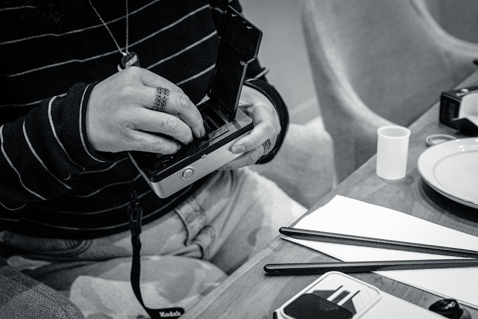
Tell me: the spot at 69,44 or the spot at 382,255, which is nearer the camera? Format: JSON
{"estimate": "spot at 382,255"}
Straight-line distance, the spot at 69,44 to the white plastic cup at 392,151 (mm)? Format: JSON
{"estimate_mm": 320}
Checking: how far is the white plastic cup at 392,151 from my camera right now (mm)? Format: JSON
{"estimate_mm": 603}
